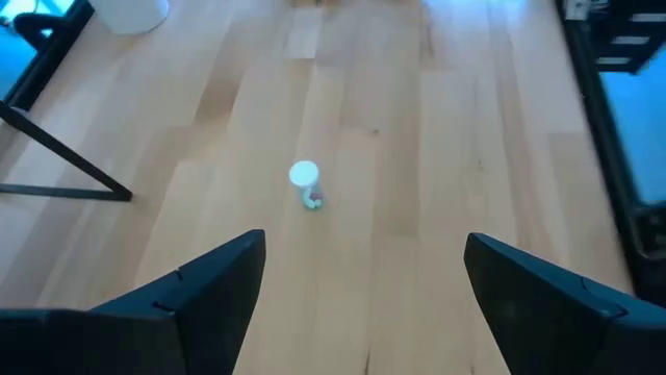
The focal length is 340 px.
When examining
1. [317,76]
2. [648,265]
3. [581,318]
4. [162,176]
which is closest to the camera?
[581,318]

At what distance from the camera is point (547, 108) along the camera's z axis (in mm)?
398

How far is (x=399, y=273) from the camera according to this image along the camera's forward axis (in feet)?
1.06

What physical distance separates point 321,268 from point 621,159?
1.107 ft

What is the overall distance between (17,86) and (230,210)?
37.4cm

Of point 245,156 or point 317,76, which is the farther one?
point 317,76

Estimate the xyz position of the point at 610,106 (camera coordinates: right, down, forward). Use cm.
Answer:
(32.0, -9.8, 38.8)

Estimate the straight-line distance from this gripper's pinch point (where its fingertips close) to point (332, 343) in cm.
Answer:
22.4

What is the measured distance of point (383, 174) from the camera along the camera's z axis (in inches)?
14.71

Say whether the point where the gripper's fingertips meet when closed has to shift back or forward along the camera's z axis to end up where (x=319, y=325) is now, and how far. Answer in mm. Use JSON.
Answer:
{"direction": "forward", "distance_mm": 198}

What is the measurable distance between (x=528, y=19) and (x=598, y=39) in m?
0.22

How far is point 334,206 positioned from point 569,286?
11.69 inches

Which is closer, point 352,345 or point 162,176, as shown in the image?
point 352,345

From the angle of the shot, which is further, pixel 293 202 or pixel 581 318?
pixel 293 202

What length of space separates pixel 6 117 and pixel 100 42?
348 mm

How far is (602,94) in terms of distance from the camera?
39.6 cm

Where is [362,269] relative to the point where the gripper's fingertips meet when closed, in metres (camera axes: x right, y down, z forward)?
(0.016, 0.057, 0.219)

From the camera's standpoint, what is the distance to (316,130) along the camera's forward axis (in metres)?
0.41

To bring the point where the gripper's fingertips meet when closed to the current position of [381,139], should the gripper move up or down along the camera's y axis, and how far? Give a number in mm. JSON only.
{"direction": "up", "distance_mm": 80}

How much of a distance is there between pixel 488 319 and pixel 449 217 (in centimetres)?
26.3

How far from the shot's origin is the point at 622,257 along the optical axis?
0.32m

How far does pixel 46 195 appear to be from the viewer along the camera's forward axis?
0.40 m

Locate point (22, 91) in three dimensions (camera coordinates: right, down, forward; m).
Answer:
(-0.431, -0.137, 0.459)

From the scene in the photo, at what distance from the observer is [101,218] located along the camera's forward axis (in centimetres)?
37.9

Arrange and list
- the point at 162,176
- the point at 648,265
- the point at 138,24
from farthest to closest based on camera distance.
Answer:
the point at 138,24
the point at 162,176
the point at 648,265

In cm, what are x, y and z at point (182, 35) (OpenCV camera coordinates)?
(-23.6, -23.9, 51.5)

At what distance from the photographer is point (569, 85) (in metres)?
0.41
